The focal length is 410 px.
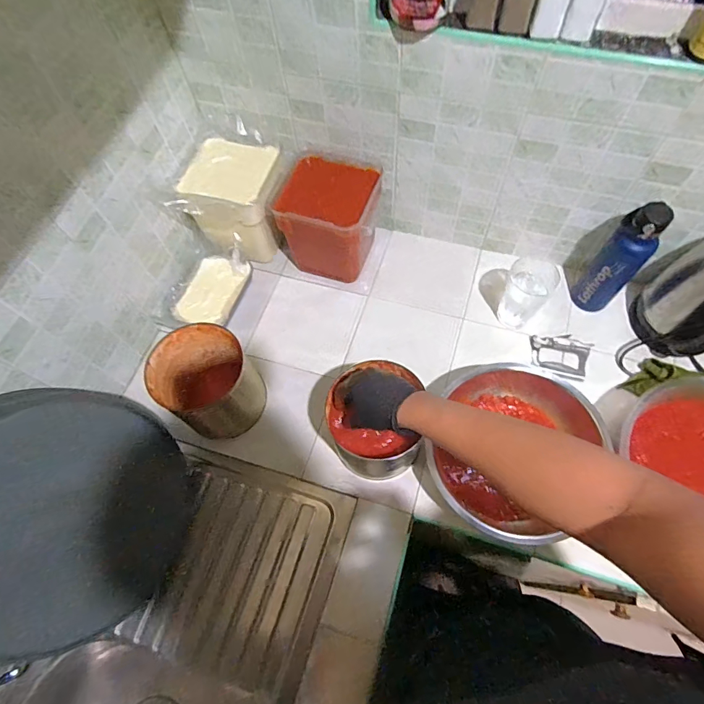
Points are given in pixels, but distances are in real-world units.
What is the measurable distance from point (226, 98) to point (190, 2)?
5.50 inches

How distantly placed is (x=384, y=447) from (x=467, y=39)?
0.58m

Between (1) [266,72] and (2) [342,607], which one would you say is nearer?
(2) [342,607]

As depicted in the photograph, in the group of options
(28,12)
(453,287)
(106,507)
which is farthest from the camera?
(453,287)

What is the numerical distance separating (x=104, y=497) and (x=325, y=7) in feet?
2.59

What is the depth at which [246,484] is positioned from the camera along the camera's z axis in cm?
71.7

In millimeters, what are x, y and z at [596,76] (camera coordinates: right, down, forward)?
(331, -365, 583)

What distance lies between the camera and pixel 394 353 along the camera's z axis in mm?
797

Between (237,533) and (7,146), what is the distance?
0.62m

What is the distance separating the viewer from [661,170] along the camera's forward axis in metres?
0.66

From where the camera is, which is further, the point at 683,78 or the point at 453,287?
the point at 453,287

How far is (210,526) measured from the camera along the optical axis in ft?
2.25

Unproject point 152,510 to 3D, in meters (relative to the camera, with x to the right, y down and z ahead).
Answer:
(-0.331, 0.269, 0.673)

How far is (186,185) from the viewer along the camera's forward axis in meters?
0.82

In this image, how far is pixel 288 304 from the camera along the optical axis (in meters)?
0.89

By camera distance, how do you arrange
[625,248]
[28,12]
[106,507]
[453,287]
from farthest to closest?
1. [453,287]
2. [625,248]
3. [106,507]
4. [28,12]

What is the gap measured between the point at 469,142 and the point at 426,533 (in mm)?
656

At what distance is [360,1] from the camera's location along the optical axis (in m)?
0.61

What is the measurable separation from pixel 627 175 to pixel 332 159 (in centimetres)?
51.5

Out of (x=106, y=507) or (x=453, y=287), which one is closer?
(x=106, y=507)

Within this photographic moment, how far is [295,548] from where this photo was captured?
0.66 m

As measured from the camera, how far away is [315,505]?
0.69 m

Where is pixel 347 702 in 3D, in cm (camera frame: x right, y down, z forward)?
(-0.5, 51.0, 55.6)
